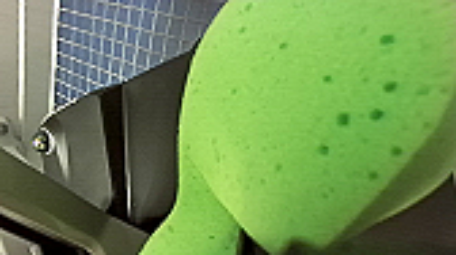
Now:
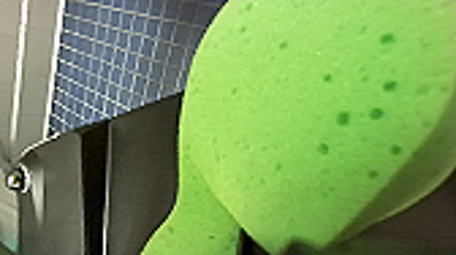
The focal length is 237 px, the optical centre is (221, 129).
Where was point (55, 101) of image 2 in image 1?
[58, 80]
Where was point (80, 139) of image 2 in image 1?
[99, 101]
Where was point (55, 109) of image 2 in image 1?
[59, 88]
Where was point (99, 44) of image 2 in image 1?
[98, 20]
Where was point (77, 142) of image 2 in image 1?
[96, 103]
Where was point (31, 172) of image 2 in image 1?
[54, 134]
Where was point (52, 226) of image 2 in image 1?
[79, 179]
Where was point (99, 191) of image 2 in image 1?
[119, 146]
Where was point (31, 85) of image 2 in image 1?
[33, 64]
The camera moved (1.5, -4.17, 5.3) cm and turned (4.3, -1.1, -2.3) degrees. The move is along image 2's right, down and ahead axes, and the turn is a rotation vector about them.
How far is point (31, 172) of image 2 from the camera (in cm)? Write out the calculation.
In image 1: (54, 134)
Lens distortion: small
With the camera's turn undone = (54, 134) rotated by (-4.3, 1.1, 2.3) degrees = (60, 145)
Shift in x = 60 - 31 = 29 px
Pixels from centre = 60 - 221 = -161 px
Depth = (focal length · move right - pixels from centre · move ahead) / shift = (237 · 1.5 - (-161) · 5.3) / 29 = (355.5 - (-853.3)) / 29 = 1208.8 / 29 = 41.7 cm
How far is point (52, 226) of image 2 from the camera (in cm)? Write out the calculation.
In image 1: (79, 179)
Lens distortion: small
With the camera's turn undone = (79, 179) rotated by (-4.3, 1.1, 2.3) degrees = (80, 191)
Shift in y = 191 - 226 = -35 px
Pixels from centre = 191 - 129 = 62 px
Depth = (focal length · move down - pixels from centre · move ahead) / shift = (237 · (-4.17) - 62 · 5.3) / (-35) = (-988.29 - 328.6) / (-35) = -1316.89 / (-35) = 37.6 cm
